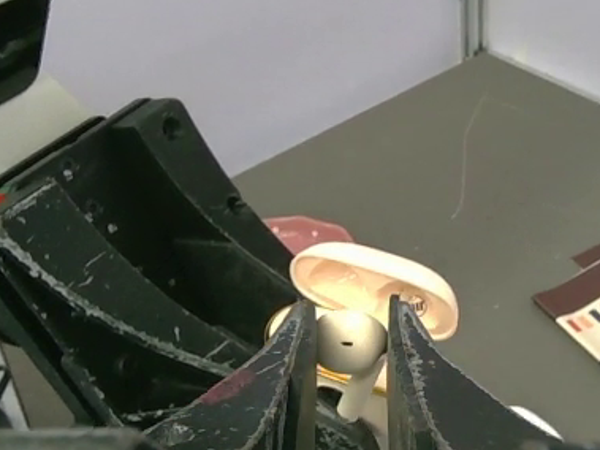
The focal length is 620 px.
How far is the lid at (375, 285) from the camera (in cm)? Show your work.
True size ≈ 5.1 cm
Edge pixels: (293, 261), (456, 309)
Apparent size = √((456 - 293)² + (309 - 261)²) = 170 px
Depth = focal length · true size / apparent size = 620 · 5.1 / 170 = 18.6 cm
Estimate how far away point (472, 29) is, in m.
0.911
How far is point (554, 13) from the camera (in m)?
0.800
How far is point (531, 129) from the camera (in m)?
0.746
